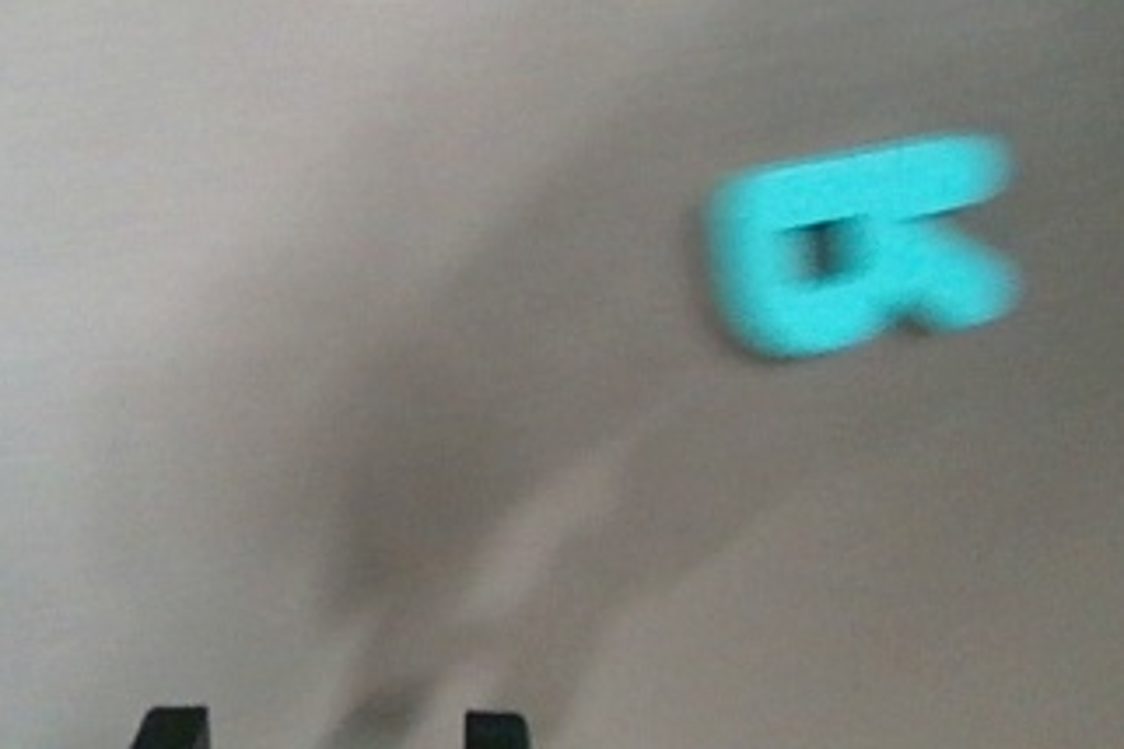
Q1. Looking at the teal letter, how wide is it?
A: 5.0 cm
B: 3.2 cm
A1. B

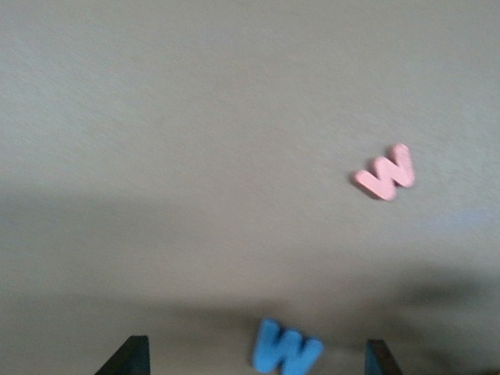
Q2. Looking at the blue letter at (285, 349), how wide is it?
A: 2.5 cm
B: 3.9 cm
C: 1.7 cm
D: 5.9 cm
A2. B

